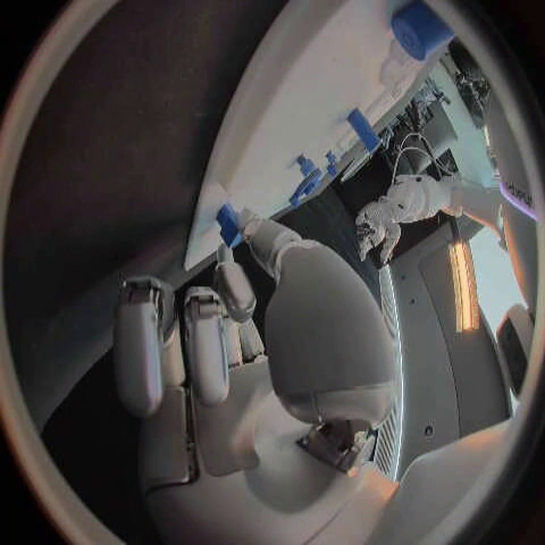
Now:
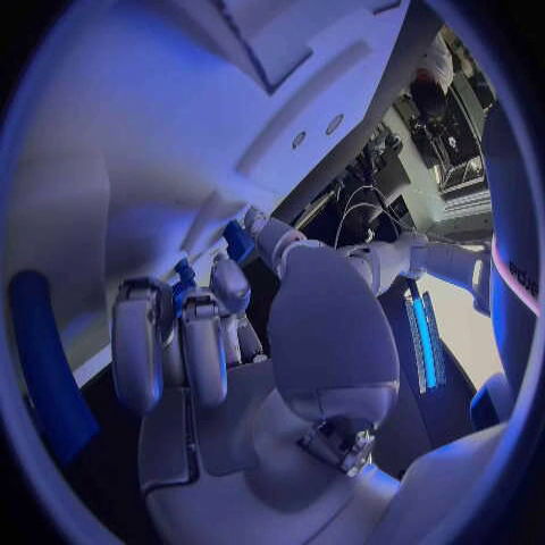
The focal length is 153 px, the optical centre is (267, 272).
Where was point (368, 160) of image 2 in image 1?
[415, 111]
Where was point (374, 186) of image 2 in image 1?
[422, 135]
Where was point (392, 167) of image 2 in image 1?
[438, 120]
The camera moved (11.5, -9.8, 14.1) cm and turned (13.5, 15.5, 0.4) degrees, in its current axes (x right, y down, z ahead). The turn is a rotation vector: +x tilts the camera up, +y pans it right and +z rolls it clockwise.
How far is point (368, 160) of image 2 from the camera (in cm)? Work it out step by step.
Match in image 1: (415, 111)
Lens distortion: too large to triangulate
Depth by eye ~ 50.6 cm
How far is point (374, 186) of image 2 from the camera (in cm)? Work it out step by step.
Match in image 1: (422, 135)
Lens distortion: too large to triangulate
Depth by eye ~ 54.9 cm
